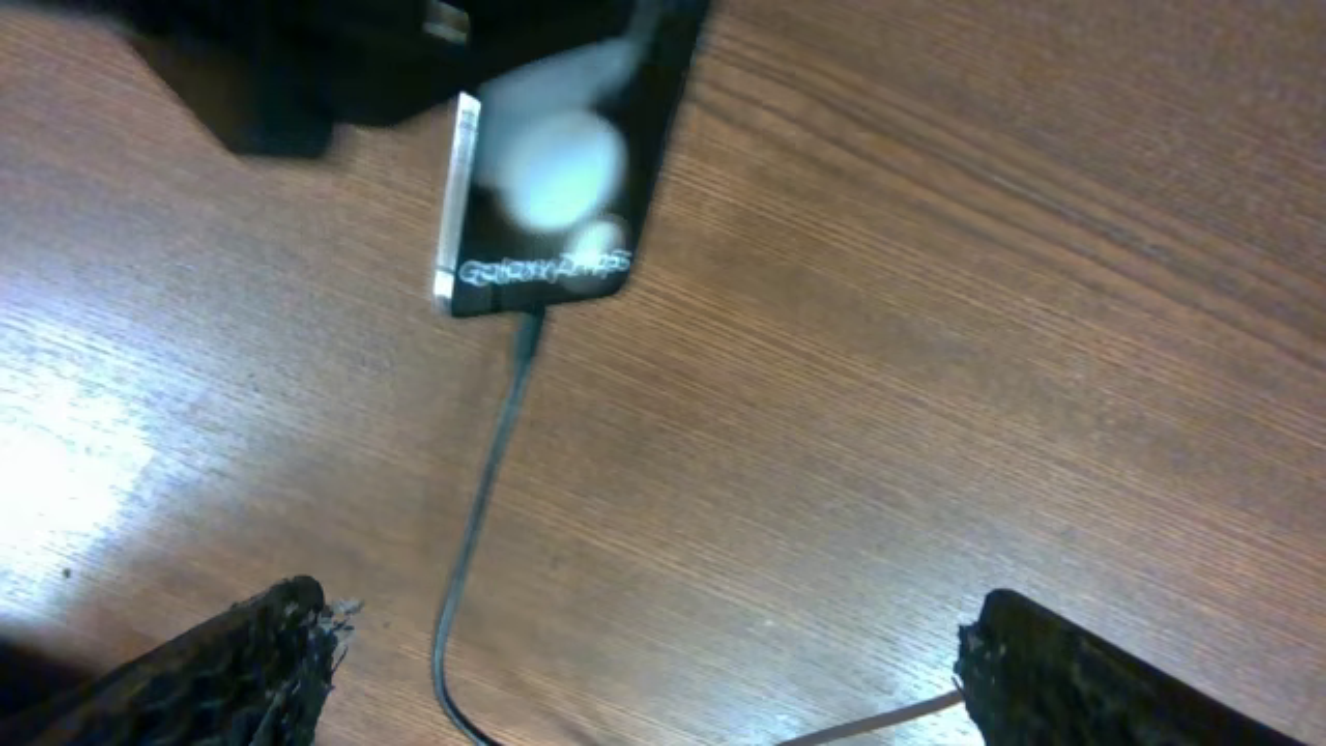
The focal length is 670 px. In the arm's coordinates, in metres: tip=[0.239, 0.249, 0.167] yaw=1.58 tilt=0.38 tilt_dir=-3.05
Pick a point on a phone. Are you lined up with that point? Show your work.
Phone: at (560, 141)
Spot straight below the gripper: (673, 433)
Gap right in the image ≈ -0.031 m
Gap up in the image ≈ 0.092 m
Image right, in the arm's axes = (cos(yaw), sin(yaw)) = (cos(1.58), sin(1.58)) = (-0.009, 1.000)
Image up, in the arm's axes = (-sin(yaw), cos(yaw)) = (-1.000, -0.009)
Move = gap right * image right + gap up * image up = -0.031 * (-0.009, 1.000) + 0.092 * (-1.000, -0.009) = (-0.092, -0.032) m
New position = tip + move = (0.239, 0.249) + (-0.092, -0.032) = (0.147, 0.217) m
Length of the move = sqrt((-0.092)^2 + (-0.032)^2) = 0.097 m
Lined up (within 0.02 m)? 0.097 >= 0.02, so no
